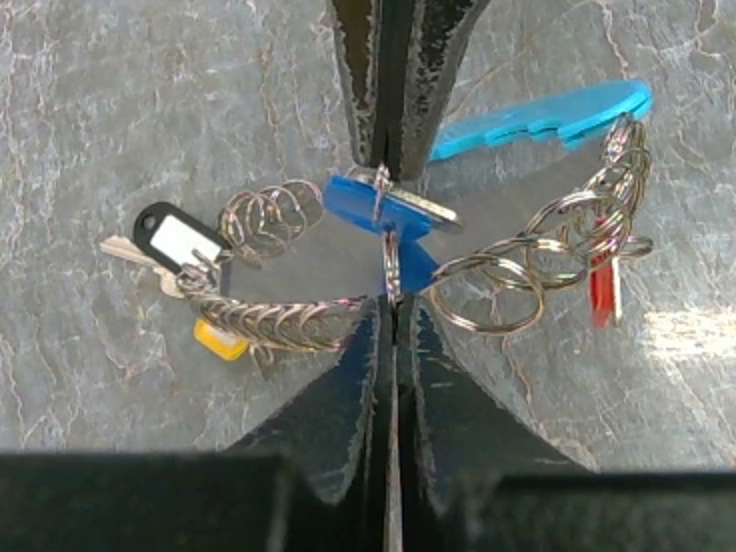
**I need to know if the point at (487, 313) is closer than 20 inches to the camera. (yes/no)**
Yes.

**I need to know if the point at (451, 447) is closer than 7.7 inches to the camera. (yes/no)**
Yes.

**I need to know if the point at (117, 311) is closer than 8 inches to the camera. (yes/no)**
No.

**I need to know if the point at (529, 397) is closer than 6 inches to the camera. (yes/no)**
No.

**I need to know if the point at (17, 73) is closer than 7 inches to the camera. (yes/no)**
No.

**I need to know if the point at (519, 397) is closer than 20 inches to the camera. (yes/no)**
Yes.

